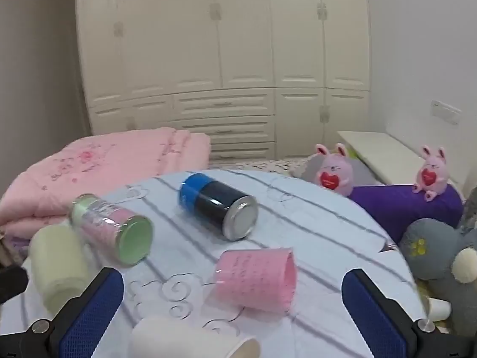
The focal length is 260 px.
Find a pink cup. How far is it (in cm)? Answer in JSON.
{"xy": [258, 278], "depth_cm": 22.4}
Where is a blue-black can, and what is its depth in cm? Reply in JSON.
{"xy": [230, 209], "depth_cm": 32.5}
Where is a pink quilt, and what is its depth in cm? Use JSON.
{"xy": [95, 165], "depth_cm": 113.4}
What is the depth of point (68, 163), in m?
1.138
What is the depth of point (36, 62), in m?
1.975
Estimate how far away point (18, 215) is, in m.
0.860
